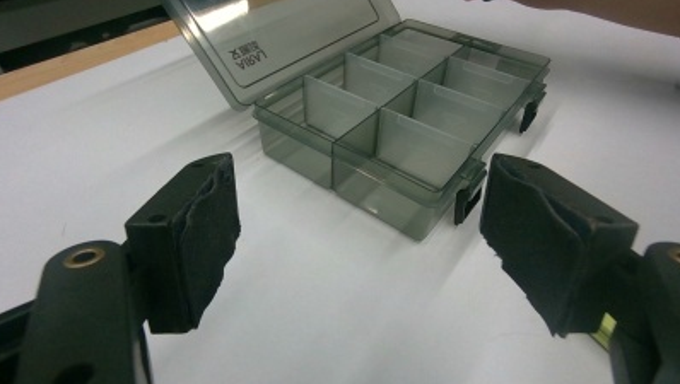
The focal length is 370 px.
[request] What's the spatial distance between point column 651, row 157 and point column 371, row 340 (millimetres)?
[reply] 257 millimetres.
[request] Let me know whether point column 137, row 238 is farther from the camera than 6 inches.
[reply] No.
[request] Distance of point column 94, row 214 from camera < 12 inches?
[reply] Yes.
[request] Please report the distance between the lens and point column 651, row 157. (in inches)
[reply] 10.8 inches.
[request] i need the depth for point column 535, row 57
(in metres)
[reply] 0.299 metres.
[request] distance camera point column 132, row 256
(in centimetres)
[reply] 7.2 centimetres.
